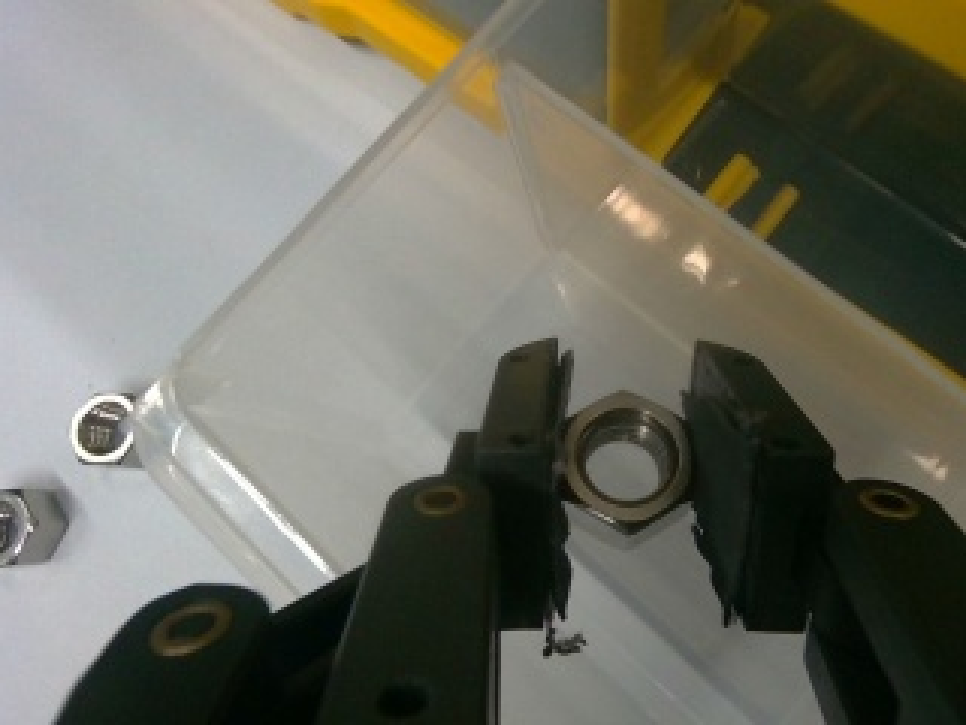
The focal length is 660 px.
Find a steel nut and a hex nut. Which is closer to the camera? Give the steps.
Steel nut: at (620, 418), depth ≈ 9.4 cm
Hex nut: at (13, 530), depth ≈ 17.9 cm
Depths: 9.4 < 17.9
Closer: steel nut
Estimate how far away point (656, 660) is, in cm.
16.9
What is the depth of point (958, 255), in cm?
16.4
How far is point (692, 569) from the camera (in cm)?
17.3
